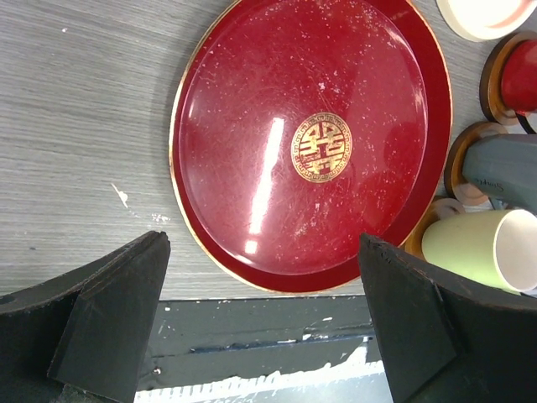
how far is the pale green mug at (485,247) in front of gripper along the direction its pointing
[centimeters] Still 9.0 cm.
Is the target, the pale green mug at (485,247), left or right of where the fingers are? For the pale green mug at (485,247), it's right.
